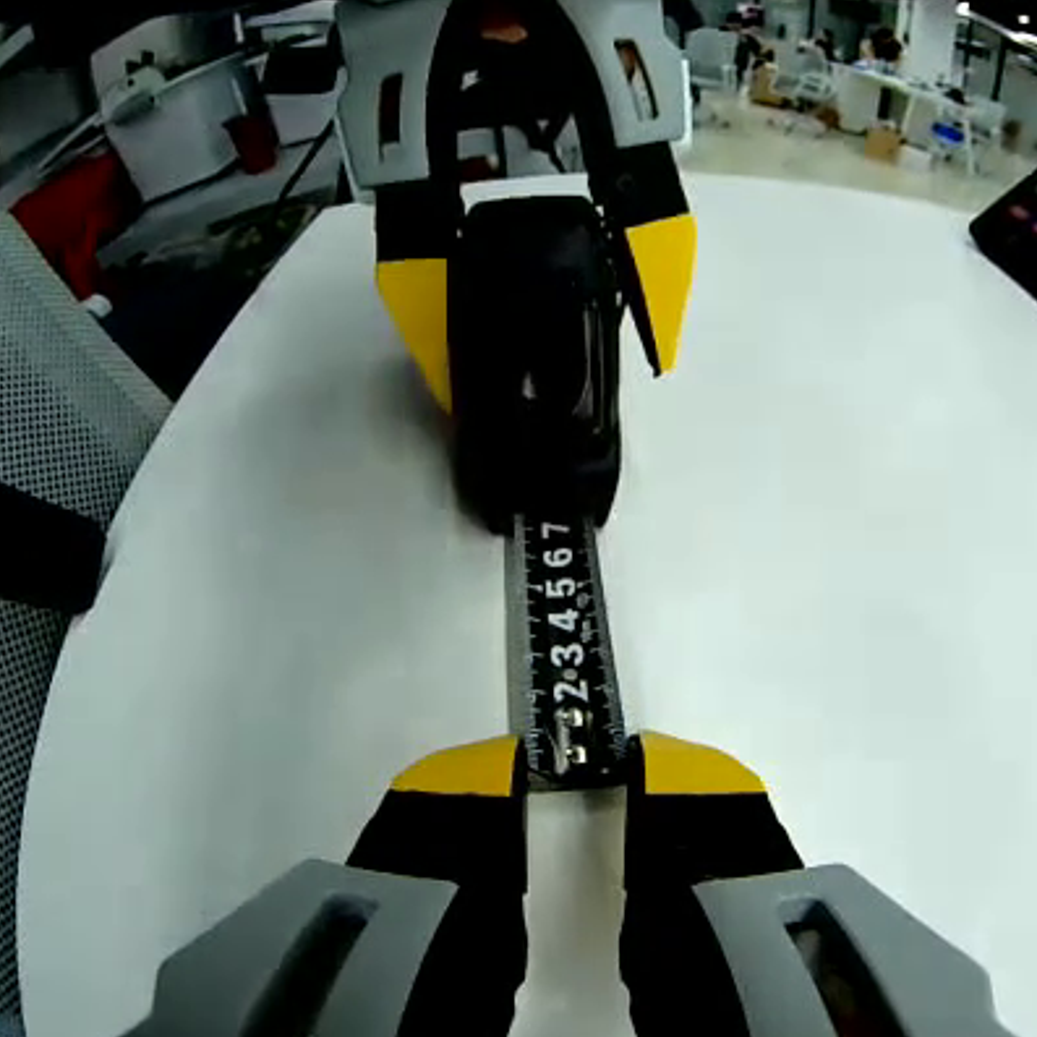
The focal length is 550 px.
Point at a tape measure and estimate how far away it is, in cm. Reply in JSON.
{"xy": [568, 714], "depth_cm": 12.1}
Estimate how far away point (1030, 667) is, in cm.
12.6
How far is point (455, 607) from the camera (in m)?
0.16
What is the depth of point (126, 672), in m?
0.14
